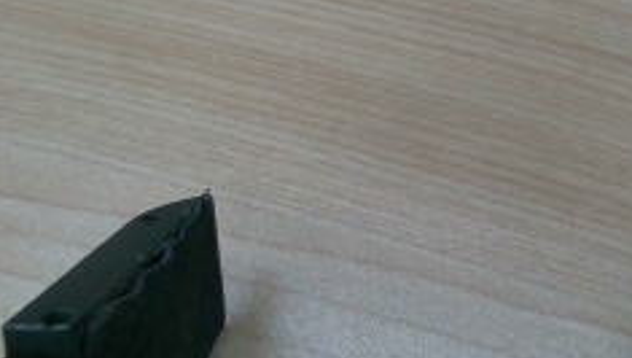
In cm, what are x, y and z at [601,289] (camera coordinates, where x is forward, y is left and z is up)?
(9.7, -5.0, -2.0)

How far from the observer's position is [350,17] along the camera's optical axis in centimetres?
13.9

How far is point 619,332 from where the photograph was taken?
9.2 centimetres

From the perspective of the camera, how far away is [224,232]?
0.381ft

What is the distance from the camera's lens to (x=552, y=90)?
0.119 m

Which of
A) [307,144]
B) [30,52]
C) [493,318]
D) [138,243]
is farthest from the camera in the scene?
[30,52]

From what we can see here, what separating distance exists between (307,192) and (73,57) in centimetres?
6.8

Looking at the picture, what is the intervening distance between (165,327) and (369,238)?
45 mm

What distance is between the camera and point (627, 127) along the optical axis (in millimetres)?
111

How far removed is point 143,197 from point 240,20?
0.049m

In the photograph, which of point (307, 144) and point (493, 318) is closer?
point (493, 318)

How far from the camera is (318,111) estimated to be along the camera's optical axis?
12.6cm

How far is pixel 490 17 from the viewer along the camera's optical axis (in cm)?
13.2

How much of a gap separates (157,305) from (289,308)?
3.6 centimetres

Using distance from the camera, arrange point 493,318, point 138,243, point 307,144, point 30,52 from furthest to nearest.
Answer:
point 30,52 → point 307,144 → point 493,318 → point 138,243

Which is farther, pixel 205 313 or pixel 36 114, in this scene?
pixel 36 114

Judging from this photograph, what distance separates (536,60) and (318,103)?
4.9cm

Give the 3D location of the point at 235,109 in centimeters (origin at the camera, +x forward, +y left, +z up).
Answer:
(13.0, 1.7, 1.5)

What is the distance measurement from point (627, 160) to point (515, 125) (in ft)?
0.077

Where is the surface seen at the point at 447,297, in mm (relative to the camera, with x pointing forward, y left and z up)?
(101, -23, -21)

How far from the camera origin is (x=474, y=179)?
11.2cm

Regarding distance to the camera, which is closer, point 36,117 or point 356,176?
point 356,176

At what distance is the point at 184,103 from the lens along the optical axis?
13.4cm
